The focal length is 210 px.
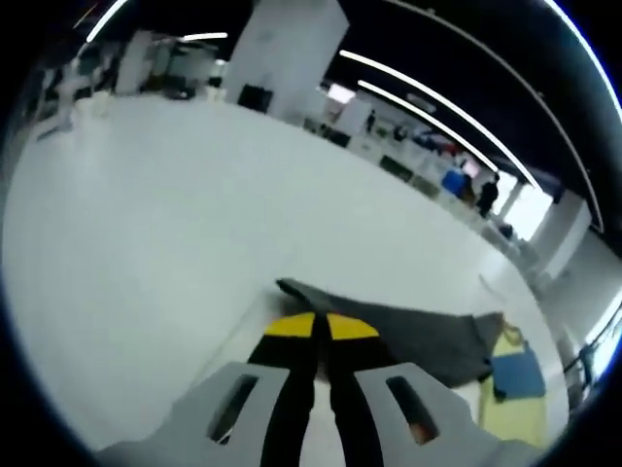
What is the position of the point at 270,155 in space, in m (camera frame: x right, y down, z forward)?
(-0.116, -0.172, 0.467)

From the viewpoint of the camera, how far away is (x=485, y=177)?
17.756ft

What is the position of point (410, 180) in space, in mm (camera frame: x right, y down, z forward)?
(1499, -760, 3094)

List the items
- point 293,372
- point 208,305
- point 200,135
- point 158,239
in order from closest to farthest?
point 293,372 < point 208,305 < point 158,239 < point 200,135

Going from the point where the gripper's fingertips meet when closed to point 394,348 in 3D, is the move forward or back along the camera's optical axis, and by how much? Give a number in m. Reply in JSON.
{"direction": "forward", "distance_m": 0.042}

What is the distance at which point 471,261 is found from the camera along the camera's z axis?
489 millimetres

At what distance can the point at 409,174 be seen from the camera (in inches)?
120.07

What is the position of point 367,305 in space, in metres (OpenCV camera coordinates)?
(0.052, 0.084, 0.206)

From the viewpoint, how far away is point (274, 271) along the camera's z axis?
199 mm

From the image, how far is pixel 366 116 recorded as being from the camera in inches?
79.71

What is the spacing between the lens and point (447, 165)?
6.614 feet

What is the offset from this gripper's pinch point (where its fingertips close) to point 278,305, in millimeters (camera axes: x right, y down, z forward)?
(-33, 18, 45)

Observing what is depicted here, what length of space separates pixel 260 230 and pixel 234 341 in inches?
5.51

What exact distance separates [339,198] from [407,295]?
0.773ft

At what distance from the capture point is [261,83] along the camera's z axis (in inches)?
80.55

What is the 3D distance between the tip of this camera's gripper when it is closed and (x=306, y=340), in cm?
4.4

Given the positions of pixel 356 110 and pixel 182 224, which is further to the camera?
pixel 356 110

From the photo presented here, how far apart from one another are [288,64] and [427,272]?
2620 millimetres

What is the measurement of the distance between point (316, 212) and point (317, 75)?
3113 millimetres

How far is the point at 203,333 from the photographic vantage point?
0.12 meters

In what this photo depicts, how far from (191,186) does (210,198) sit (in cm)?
4.2

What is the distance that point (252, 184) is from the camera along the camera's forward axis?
0.32m

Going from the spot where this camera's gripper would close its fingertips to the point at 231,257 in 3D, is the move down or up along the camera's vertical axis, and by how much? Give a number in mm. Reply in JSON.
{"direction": "up", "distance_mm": 21}

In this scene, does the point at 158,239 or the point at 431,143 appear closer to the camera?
the point at 158,239

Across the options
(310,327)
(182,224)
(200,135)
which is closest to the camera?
(310,327)

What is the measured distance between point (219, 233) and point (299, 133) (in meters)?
0.76
